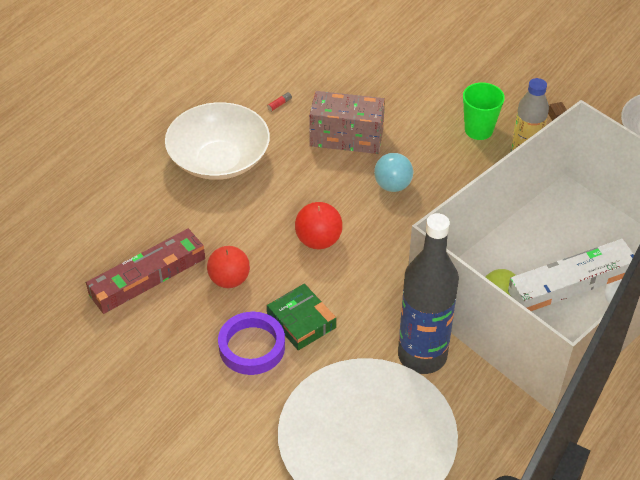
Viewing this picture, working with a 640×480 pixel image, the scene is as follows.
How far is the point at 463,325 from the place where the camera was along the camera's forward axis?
172.1 centimetres

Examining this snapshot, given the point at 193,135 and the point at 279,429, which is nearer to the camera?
the point at 279,429

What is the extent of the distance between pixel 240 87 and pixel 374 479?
2.802 ft

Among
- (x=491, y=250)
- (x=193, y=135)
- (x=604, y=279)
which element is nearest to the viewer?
(x=604, y=279)

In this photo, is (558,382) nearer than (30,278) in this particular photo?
Yes

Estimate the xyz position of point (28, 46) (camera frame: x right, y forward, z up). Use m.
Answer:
(-0.566, 2.211, 0.376)

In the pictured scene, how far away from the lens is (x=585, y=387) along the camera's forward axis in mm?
1227

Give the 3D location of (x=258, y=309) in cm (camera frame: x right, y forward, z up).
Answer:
(-9.7, 179.1, -10.9)

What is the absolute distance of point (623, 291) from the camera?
1198mm

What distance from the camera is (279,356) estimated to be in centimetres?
171.5

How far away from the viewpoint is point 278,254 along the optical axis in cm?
186.5

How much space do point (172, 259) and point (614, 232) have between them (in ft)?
2.40

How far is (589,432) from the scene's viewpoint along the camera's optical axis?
1645 mm

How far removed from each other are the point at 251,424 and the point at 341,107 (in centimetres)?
61.3

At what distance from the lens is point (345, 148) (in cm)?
201.8

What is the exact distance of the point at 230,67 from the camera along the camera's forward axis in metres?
2.17

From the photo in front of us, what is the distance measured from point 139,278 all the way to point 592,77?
951mm
